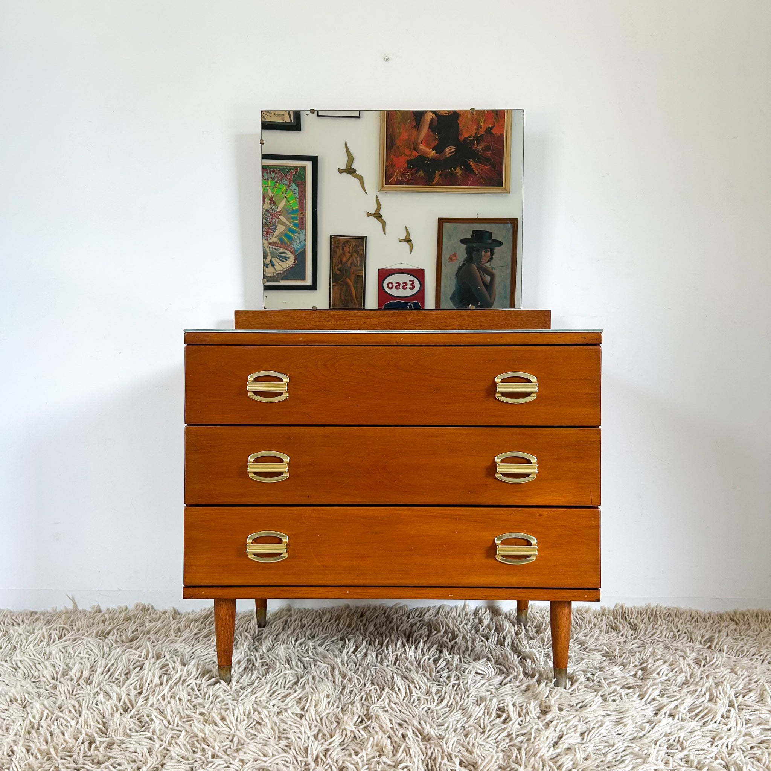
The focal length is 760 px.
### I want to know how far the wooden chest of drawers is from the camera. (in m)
Roughly 1.64 m

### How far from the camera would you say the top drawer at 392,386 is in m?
Roughly 1.63 m

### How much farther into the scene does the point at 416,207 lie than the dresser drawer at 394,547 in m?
Roughly 0.37 m

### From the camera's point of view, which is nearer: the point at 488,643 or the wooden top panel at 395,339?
The wooden top panel at 395,339

